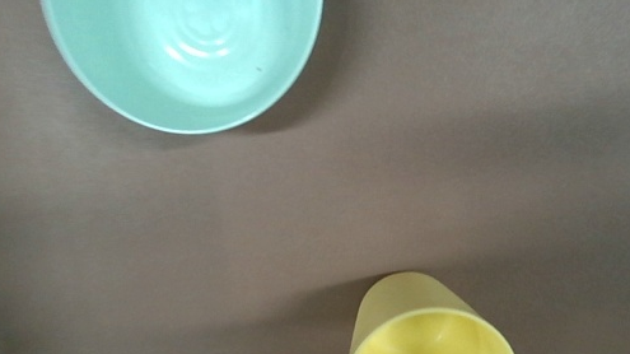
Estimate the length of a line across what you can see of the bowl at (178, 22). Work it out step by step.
Physical size ≈ 11.5 cm
Opposite edges: (50, 33), (317, 33)
Apparent size = 317 - 50 = 267 px
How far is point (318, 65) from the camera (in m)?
0.257
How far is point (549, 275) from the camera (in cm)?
28.4
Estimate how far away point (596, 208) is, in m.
0.274
